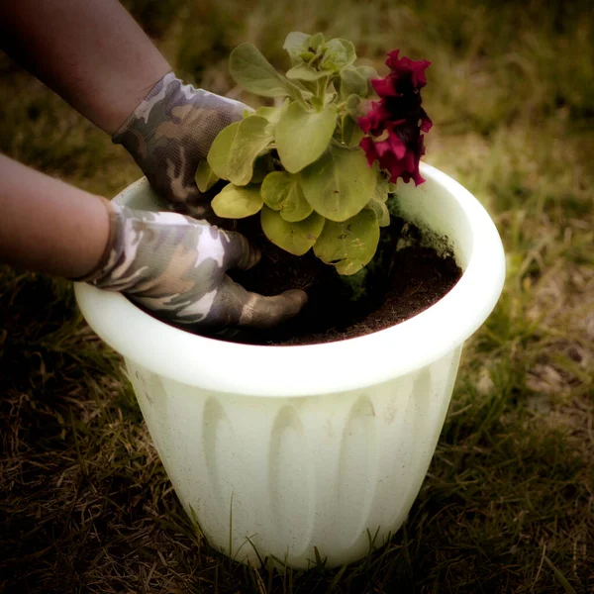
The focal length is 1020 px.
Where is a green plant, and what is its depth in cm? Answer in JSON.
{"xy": [319, 148], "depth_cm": 87.9}
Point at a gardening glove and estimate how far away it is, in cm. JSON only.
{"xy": [186, 272], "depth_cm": 90.0}
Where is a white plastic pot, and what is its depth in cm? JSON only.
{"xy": [307, 405], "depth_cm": 86.2}
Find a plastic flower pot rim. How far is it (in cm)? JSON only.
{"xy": [322, 356], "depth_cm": 83.7}
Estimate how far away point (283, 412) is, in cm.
87.0
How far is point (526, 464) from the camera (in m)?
1.214
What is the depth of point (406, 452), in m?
0.958
